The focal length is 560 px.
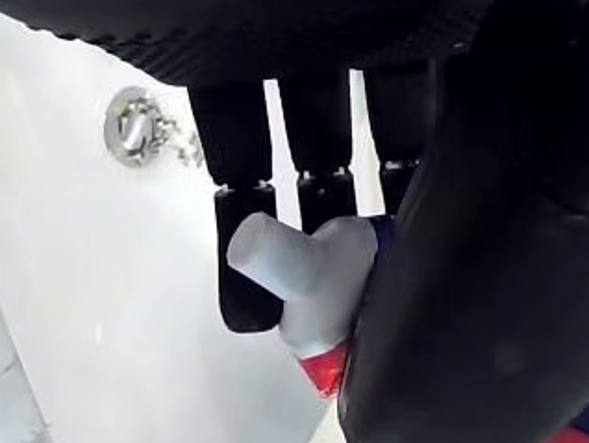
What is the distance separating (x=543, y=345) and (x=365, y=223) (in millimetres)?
48

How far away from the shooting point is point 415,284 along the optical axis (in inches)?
2.55

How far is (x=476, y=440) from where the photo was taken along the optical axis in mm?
68

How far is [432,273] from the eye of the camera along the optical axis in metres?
0.06

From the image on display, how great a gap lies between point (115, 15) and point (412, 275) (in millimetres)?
46

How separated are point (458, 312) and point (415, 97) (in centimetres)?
7.2

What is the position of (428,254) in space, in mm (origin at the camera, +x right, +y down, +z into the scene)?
(15, 4, 62)

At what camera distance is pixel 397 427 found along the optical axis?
0.07 meters

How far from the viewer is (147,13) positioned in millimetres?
68

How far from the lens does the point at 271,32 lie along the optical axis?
0.07m

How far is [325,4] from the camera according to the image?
0.07 metres

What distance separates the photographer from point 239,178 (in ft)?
0.44

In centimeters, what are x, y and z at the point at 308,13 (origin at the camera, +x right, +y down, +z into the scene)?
(0.2, -2.5, 6.9)

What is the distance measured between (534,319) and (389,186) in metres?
0.08

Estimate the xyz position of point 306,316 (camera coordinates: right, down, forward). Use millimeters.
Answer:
(2, 16, 93)

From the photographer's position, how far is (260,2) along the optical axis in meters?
0.07

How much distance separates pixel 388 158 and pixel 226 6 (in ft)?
0.25
